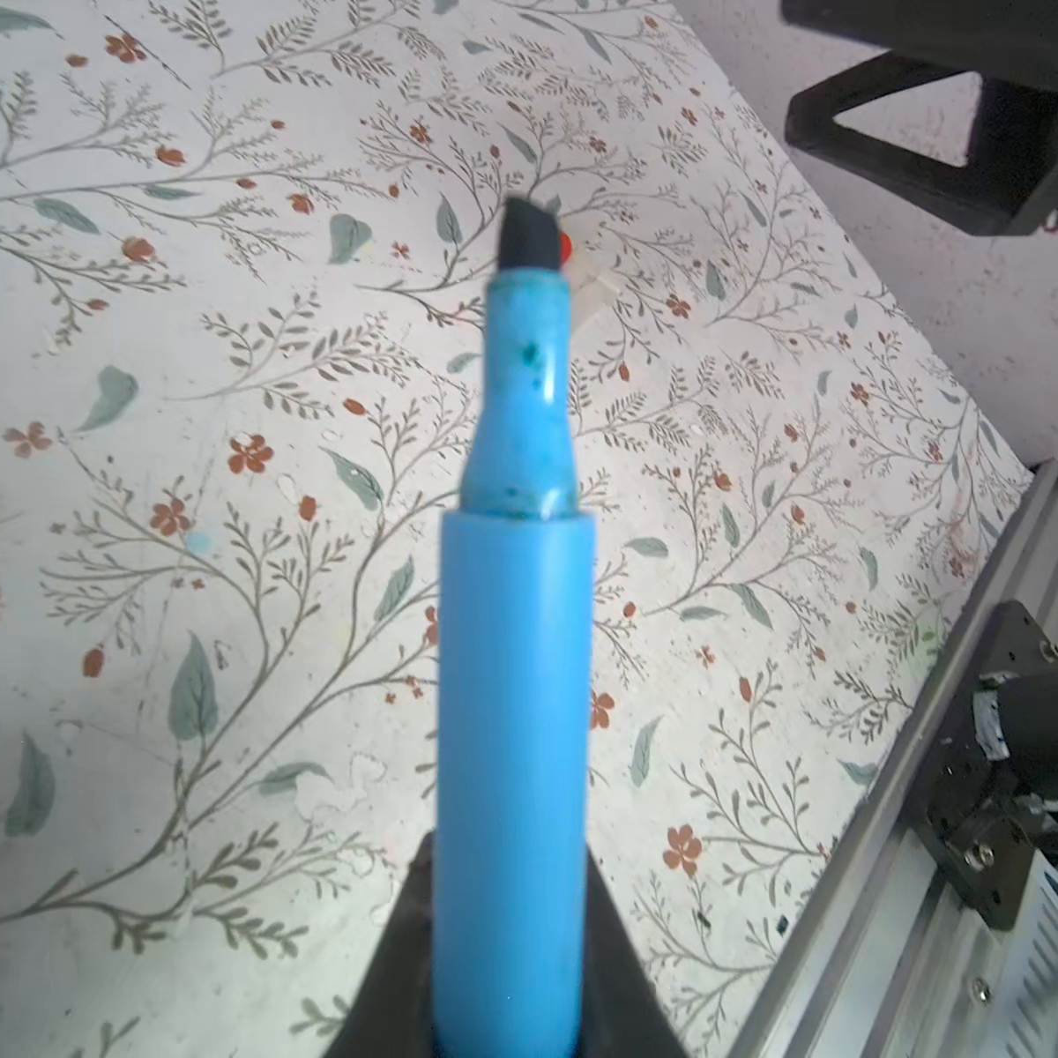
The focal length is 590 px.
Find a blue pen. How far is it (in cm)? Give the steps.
Location: (511, 697)
Opposite edges: (441, 627), (593, 630)
Apparent span = √((593 − 441)² + (630 − 627)²) = 152 px
True span ≈ 1.4 cm
Depth = focal length × true span ÷ apparent span = 590 × 1.4 ÷ 152 = 5.4 cm
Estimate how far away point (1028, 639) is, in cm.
38.8
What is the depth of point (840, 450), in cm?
39.8
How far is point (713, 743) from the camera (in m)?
0.270
